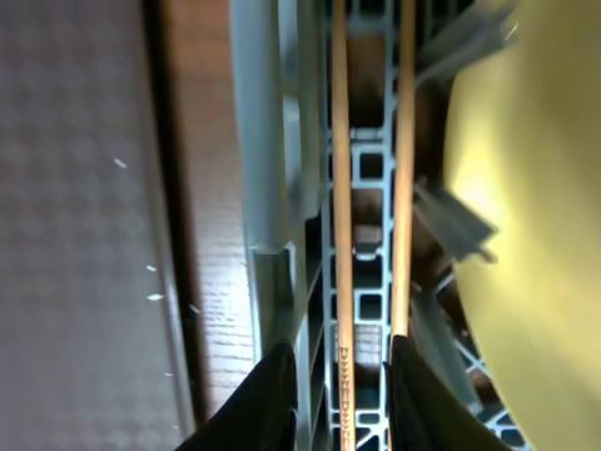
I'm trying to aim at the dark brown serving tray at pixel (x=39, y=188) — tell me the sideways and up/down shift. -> Left by 14.7 centimeters / up by 0.4 centimeters
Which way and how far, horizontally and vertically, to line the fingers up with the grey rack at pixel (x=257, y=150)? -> Left by 1.8 centimeters / up by 4.7 centimeters
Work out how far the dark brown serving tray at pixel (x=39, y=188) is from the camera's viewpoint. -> 19.9 centimeters
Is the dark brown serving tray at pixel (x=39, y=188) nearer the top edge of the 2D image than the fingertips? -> Yes
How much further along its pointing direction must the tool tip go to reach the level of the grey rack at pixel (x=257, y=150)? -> 2.1 centimeters
